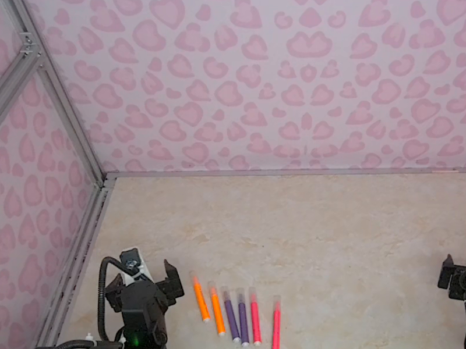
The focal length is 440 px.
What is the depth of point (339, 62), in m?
1.023
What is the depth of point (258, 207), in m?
1.162
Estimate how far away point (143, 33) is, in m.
0.953
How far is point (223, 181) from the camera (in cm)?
122.2
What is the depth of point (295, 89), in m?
1.071
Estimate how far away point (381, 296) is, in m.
0.989
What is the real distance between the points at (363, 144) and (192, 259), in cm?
55.3
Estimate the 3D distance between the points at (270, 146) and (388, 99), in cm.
33.5
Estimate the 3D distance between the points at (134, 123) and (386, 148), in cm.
67.9
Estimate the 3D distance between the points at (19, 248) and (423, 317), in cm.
88.0
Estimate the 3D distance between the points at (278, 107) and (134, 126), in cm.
38.1
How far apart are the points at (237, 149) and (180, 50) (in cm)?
31.2
